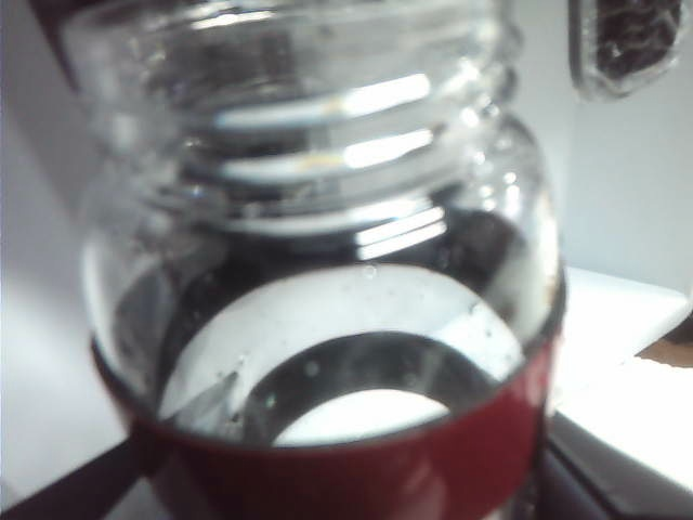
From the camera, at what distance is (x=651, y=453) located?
0.187 meters

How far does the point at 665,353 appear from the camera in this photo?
21.2 cm

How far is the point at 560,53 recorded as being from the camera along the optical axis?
21.5cm

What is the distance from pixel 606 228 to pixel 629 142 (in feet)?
0.131

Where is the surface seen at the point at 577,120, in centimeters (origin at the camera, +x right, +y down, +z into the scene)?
(10.0, -6.3, 22.2)

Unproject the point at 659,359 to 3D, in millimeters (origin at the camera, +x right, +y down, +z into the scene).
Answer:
(130, 42, 211)

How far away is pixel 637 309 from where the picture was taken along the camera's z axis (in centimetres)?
21.5

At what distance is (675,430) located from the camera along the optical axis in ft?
0.631

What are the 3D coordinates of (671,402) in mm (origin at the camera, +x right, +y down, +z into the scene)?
(128, 57, 200)

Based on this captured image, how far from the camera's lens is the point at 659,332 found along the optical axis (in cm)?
20.9

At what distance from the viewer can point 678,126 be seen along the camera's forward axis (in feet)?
0.622

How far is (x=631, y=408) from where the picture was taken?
0.658 feet

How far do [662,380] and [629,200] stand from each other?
0.078 m

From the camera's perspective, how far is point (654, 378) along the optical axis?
0.208 m
